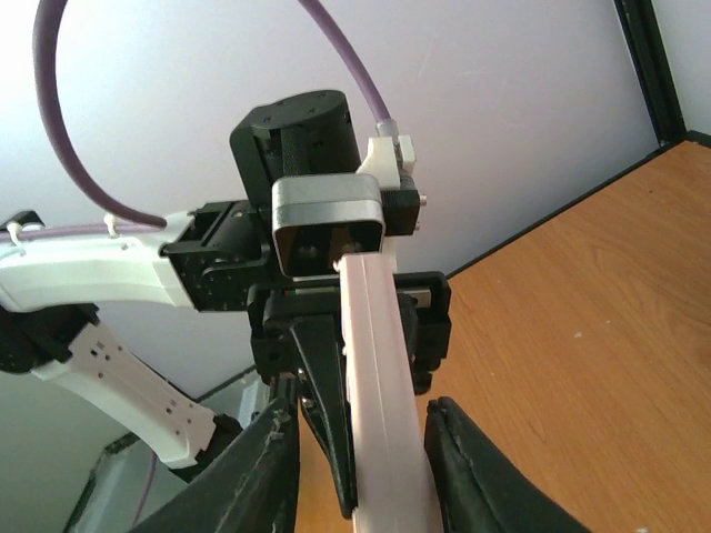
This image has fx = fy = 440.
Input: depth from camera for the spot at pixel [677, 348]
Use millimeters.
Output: 422
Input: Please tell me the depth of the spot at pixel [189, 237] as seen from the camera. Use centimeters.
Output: 30.9
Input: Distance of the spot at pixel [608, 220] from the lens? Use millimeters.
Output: 598
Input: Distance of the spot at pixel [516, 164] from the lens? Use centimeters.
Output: 71.4
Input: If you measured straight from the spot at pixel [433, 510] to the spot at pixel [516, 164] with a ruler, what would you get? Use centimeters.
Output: 71.2
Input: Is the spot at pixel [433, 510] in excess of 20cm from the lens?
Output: no
